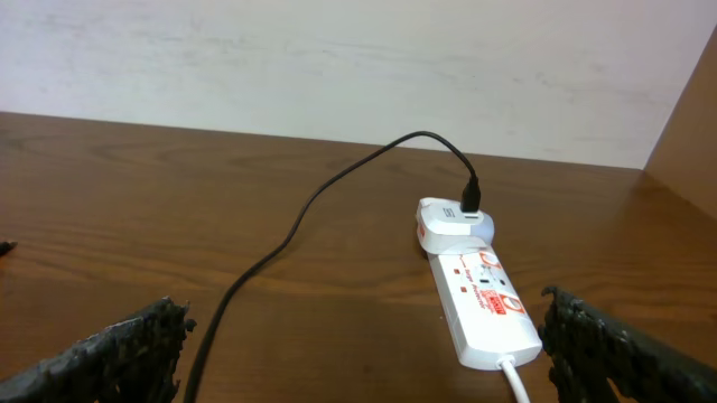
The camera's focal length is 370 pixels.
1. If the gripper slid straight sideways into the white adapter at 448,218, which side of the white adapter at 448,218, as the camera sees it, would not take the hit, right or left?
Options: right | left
right
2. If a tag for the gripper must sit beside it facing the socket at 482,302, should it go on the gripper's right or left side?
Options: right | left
right
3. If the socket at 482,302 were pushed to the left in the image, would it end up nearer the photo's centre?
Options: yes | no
yes
